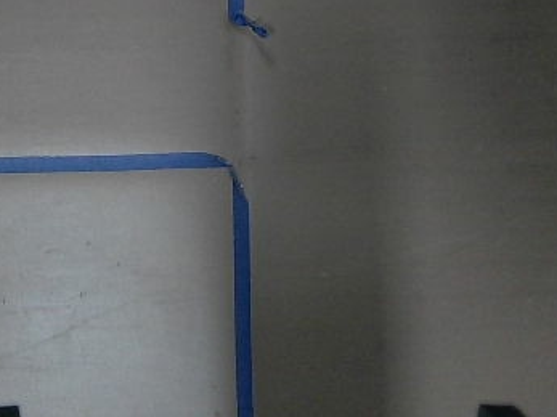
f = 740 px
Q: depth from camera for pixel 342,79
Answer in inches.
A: Maybe 18.1 in.
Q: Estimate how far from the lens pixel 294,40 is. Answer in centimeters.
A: That's 45.5 cm.
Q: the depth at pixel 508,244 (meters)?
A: Somewhere near 0.484 m.
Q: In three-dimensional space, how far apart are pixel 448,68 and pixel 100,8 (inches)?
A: About 8.5 in, straight-line.
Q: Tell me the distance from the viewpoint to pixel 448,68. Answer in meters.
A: 0.466 m.
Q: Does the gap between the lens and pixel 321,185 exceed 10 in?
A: Yes
